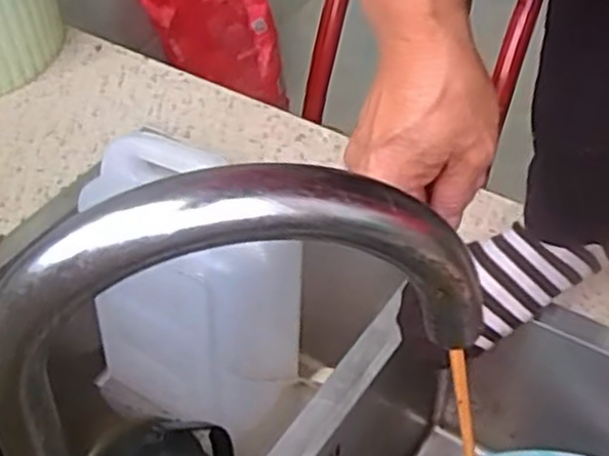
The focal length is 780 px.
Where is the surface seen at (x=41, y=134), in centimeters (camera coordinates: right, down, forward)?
(-26.2, -9.1, 80.3)

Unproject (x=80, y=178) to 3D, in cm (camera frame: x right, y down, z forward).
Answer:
(-20.9, -4.4, 74.6)

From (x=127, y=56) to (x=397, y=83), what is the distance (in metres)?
0.58

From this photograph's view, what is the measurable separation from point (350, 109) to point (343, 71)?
6.5cm

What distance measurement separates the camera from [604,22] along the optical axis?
0.47 metres

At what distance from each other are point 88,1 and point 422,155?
1564mm

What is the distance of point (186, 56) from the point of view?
6.172ft

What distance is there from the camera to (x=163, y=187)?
0.764 ft

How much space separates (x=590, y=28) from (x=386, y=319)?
24.8 centimetres

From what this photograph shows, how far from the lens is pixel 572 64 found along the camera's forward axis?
1.587 feet

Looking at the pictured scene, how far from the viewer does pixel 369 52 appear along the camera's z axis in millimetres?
1393

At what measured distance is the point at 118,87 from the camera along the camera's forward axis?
851 millimetres

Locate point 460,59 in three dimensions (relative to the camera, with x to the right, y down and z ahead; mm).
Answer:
(71, -75, 360)

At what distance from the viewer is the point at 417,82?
14.35 inches

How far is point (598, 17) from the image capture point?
1.540 ft

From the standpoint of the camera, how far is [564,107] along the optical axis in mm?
500

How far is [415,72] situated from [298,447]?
0.28 m
